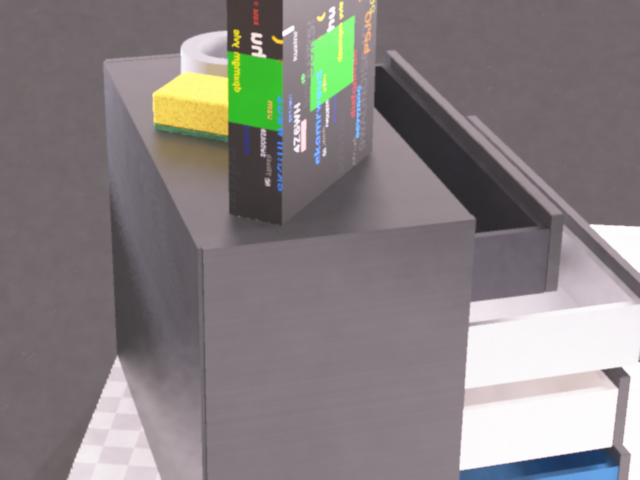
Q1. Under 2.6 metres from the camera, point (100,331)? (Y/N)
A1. N.

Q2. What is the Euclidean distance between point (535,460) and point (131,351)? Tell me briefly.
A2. Approximately 0.47 metres.

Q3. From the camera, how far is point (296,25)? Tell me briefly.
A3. Somewhere near 1.30 metres.

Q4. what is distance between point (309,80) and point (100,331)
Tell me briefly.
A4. Roughly 2.04 metres in a straight line.

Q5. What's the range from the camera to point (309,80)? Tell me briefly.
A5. Maybe 1.34 metres.

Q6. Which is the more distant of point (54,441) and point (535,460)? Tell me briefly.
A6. Point (54,441) is the more distant one.

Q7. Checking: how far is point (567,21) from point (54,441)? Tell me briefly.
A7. It comes to 2.94 metres.

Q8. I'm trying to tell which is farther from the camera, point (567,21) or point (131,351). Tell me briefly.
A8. Point (567,21) is further away.

